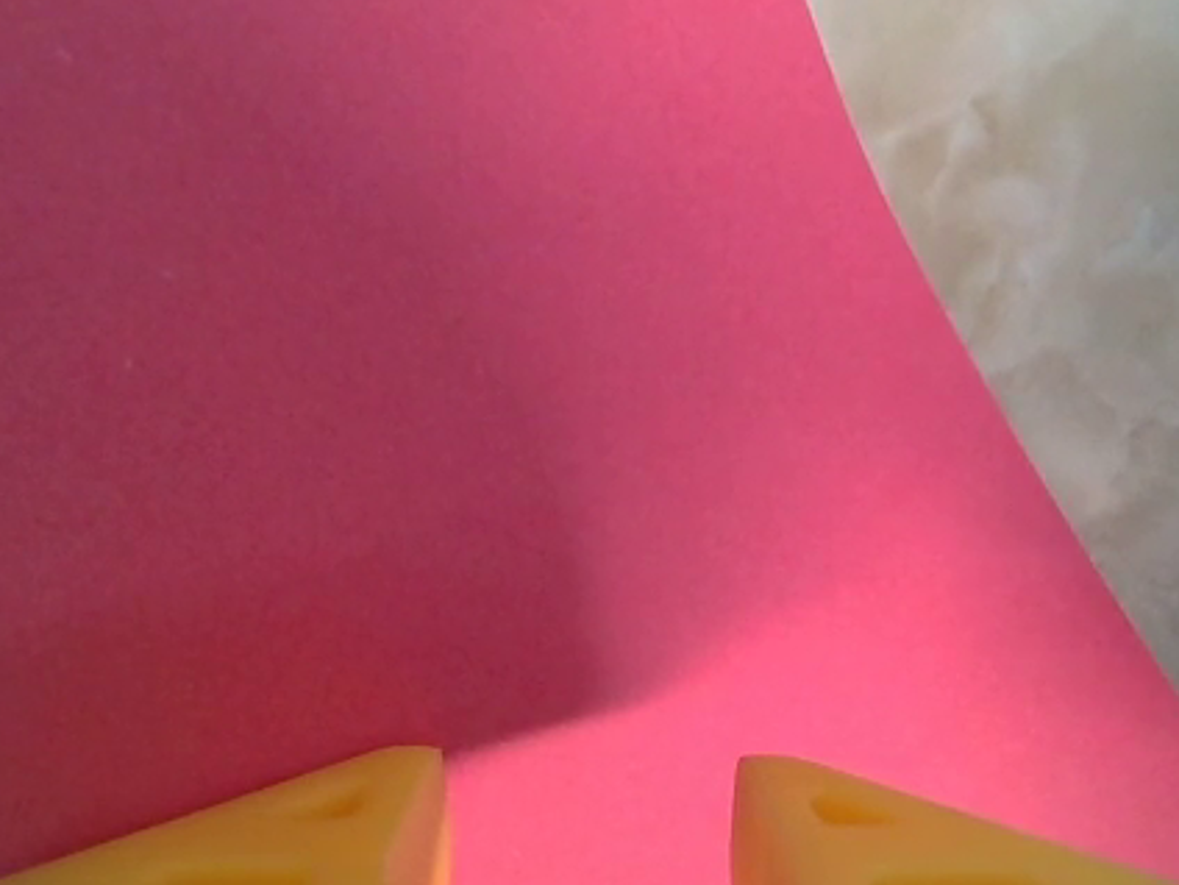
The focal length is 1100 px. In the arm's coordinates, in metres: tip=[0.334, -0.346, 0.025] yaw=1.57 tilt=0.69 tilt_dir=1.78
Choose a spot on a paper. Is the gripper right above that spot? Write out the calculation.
Paper: pixel (407, 229)
Going straight down, the gripper lands at: (537, 758)
Offset right in the picture ≈ -0.010 m
Offset up in the picture ≈ 0.049 m
Picture right, in the arm's axes = (cos(yaw), sin(yaw)) = (cos(1.57), sin(1.57)) = (0.001, 1.000)
Picture up, in the arm's axes = (-sin(yaw), cos(yaw)) = (-1.000, 0.001)
Move = offset right · picture right + offset up · picture up = -0.010 · (0.001, 1.000) + 0.049 · (-1.000, 0.001) = (-0.049, -0.010) m
Target = tip + move = (0.334, -0.346) + (-0.049, -0.010) = (0.285, -0.356) m
Length of the move = √((-0.049)² + (-0.010)²) = 0.050 m
Lined up (within 0.02 m)? 0.050 ≥ 0.02, so no
